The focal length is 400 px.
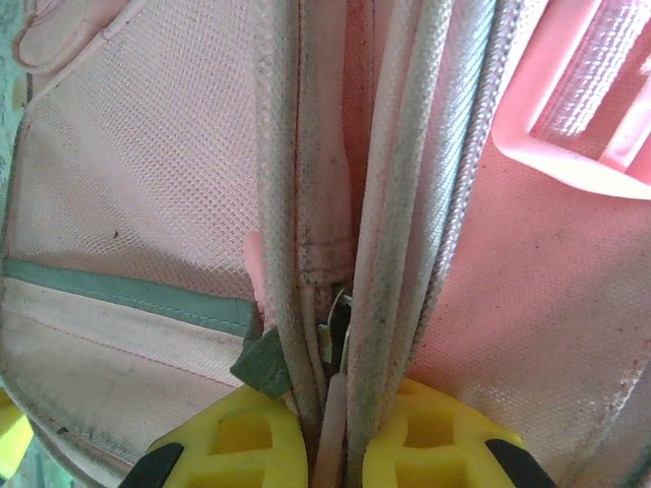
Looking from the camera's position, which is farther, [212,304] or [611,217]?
[212,304]

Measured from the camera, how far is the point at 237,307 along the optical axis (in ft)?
0.347

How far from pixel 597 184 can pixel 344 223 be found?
0.046 meters

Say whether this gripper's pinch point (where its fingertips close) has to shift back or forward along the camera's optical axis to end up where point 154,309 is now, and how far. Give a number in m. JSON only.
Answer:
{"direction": "forward", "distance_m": 0.031}

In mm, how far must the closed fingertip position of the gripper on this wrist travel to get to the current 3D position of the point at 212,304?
42

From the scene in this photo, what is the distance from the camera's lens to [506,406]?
0.083 m

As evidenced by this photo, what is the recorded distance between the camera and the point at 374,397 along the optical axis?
0.068 meters

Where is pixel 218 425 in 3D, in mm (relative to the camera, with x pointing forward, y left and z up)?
(68, 19, -31)

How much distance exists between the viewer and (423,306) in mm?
72

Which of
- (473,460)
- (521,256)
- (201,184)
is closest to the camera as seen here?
(473,460)

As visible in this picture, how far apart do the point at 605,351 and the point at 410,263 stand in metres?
0.043

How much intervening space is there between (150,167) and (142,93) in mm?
23

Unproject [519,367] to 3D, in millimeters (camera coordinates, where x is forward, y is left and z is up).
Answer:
(82, -40, -26)

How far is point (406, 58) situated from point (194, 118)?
0.234ft

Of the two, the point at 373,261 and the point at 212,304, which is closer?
the point at 373,261

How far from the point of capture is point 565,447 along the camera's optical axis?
0.078 metres

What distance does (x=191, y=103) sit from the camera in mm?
111

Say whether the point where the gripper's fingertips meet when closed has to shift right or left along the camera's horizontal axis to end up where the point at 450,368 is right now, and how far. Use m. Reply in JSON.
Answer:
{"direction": "right", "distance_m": 0.025}

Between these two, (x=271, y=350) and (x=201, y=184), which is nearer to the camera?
(x=271, y=350)

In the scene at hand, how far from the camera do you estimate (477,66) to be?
61 mm

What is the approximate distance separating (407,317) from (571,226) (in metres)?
0.039

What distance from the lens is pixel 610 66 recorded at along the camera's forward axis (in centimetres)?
6.7

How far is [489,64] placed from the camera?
61 mm

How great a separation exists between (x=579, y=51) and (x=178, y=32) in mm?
100

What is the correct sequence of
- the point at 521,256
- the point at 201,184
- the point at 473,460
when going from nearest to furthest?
1. the point at 473,460
2. the point at 521,256
3. the point at 201,184

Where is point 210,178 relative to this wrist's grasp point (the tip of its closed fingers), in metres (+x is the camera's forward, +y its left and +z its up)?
(0.016, 0.034, 0.054)

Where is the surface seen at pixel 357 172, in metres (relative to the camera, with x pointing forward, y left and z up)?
(0.082, -0.006, 0.015)
